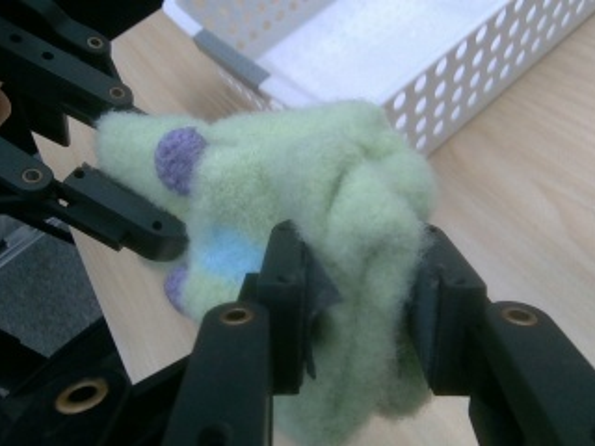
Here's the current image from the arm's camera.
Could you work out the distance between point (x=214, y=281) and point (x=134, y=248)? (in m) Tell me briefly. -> 0.053 metres
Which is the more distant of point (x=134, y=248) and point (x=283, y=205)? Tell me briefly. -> Point (x=134, y=248) is the farther one.
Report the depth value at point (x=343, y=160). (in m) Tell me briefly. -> It's roughly 0.081 metres from the lens.
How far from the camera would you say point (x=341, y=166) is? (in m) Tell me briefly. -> I'd estimate 0.081 metres.
